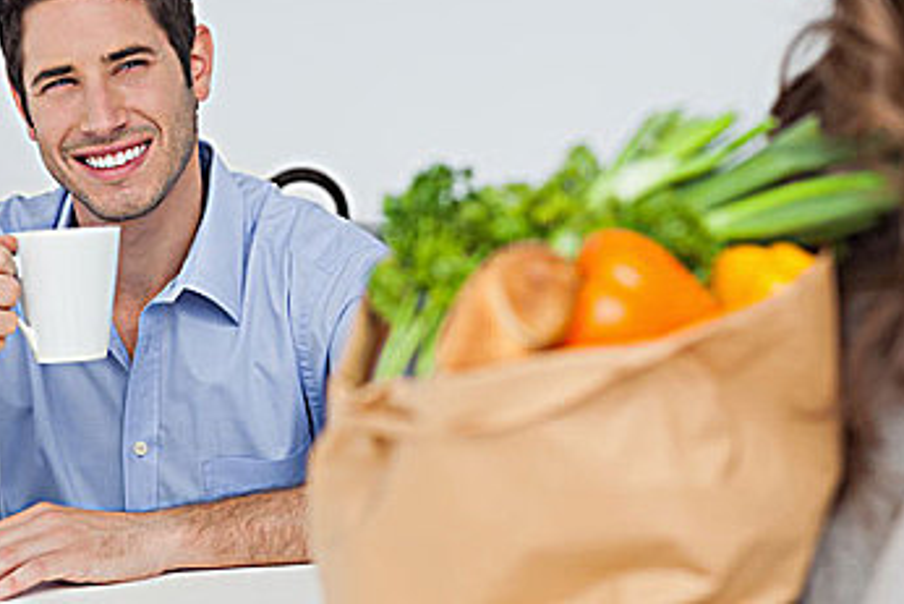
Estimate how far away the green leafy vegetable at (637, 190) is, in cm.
184.2
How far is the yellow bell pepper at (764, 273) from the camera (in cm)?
181.5
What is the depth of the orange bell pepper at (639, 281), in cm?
177.9
